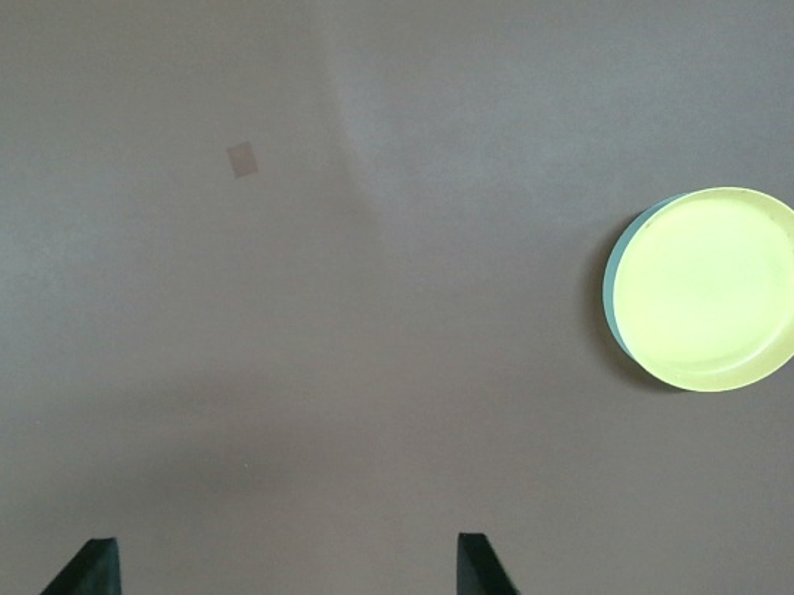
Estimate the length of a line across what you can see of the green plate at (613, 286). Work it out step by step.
Physical span ≈ 18.7 cm
Edges: (698, 192), (698, 391)
Apparent span = 391 - 192 = 199 px
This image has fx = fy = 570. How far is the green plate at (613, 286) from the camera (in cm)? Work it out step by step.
Depth = focal length · physical span / apparent span = 570 · 18.7 / 199 = 53.6 cm
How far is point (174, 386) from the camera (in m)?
0.58
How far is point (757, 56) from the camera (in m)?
0.51
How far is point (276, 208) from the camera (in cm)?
54.9
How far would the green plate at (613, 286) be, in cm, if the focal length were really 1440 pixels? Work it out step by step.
Depth = focal length · physical span / apparent span = 1440 · 18.7 / 199 = 135.3 cm
